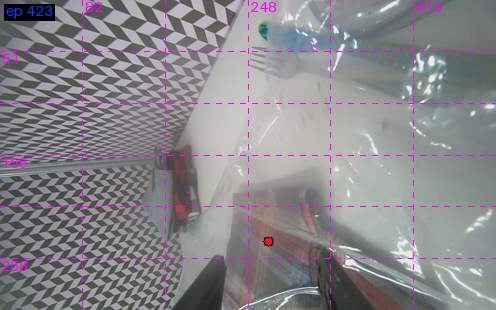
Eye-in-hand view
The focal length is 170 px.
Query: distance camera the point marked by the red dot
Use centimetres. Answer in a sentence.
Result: The distance between the lens and the point marked by the red dot is 21.3 cm.
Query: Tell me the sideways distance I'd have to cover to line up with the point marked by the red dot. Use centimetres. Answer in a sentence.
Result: Taken left-right from the claw, the point marked by the red dot is located 2.1 cm right.
